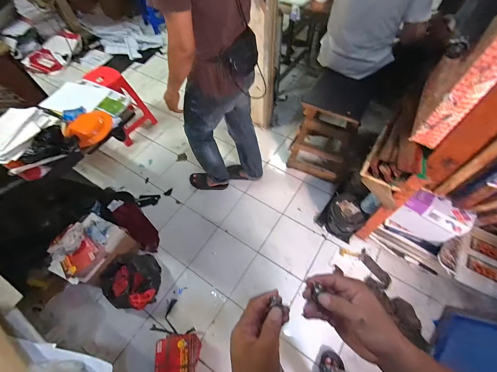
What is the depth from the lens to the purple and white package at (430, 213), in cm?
121.0
